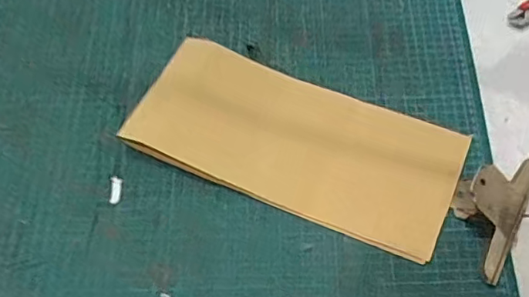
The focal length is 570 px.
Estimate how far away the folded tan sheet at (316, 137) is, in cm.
55.4
